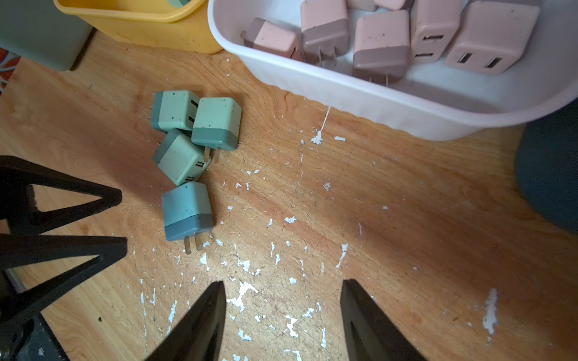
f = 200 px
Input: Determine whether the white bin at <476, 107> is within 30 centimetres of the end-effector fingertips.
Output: yep
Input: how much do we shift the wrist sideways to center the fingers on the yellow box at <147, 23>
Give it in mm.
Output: Estimate: 138 millimetres to the left.
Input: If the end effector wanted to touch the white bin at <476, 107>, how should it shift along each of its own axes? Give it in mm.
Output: Move 153 millimetres to the right, 62 millimetres up and 105 millimetres forward.
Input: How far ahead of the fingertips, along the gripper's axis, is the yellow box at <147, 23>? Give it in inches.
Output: Something like 7.1 inches.
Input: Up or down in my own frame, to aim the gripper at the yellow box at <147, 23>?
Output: It's up in the gripper's frame.
